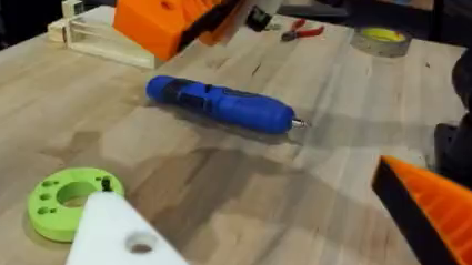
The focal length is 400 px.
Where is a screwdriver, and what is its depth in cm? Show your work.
Position in the image: (254, 111)
Endpoints: (146, 87), (306, 123)
Apparent span = sqrt((306 - 146)^2 + (123 - 87)^2) = 164 px
Physical span ≈ 22.2 cm
Distance = focal length * physical span / apparent span = 400 * 22.2 / 164 = 54.1 cm
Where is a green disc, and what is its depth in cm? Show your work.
Position in the image: (62, 192)
Endpoints: (35, 229), (102, 170)
Apparent span = sqrt((102 - 35)^2 + (229 - 170)^2) = 89 px
Physical span ≈ 8.6 cm
Distance = focal length * physical span / apparent span = 400 * 8.6 / 89 = 38.7 cm
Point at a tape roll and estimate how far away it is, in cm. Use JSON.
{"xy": [383, 42], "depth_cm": 76.1}
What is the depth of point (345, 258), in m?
0.359
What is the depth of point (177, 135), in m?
0.513
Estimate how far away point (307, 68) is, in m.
0.711
